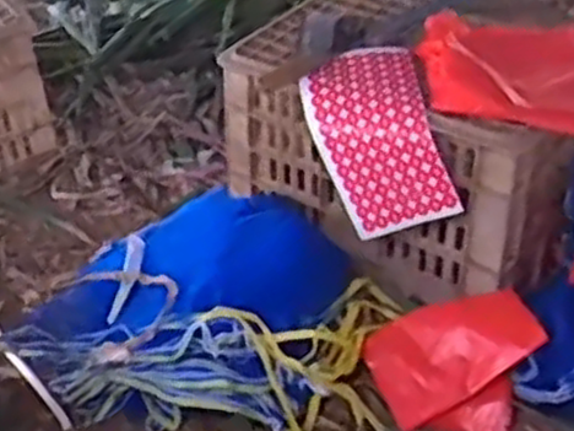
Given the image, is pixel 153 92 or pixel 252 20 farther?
pixel 252 20

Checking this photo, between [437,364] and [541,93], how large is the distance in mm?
474

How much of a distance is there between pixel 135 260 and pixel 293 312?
0.26m

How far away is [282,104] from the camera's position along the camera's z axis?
4.482 feet

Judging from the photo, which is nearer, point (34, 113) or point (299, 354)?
point (299, 354)

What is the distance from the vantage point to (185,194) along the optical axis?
161.1 cm

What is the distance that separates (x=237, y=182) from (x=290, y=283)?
292 millimetres

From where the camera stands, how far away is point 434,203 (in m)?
1.25

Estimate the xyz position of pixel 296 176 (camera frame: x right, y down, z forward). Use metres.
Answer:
(0.014, -0.061, 1.420)

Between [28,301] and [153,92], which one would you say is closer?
[28,301]

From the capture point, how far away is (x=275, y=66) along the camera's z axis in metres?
1.31

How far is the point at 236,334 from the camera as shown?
117.6 centimetres

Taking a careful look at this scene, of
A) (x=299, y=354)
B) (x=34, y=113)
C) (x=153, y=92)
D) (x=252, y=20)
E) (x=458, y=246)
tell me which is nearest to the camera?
(x=299, y=354)

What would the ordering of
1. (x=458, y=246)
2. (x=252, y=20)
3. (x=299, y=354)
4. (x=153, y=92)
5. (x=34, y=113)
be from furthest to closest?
(x=252, y=20) → (x=153, y=92) → (x=34, y=113) → (x=458, y=246) → (x=299, y=354)

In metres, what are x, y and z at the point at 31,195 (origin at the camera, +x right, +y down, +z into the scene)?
(-0.456, -0.035, 1.594)

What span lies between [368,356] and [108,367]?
35.0 centimetres

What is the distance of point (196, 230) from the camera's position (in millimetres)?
1365

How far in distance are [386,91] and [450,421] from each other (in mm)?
448

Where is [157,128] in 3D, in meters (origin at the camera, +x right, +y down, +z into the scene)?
(-0.238, -0.161, 1.667)

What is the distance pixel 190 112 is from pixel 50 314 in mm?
576

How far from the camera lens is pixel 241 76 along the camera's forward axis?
4.512ft

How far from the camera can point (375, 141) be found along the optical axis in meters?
1.26

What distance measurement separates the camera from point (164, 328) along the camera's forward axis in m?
1.21
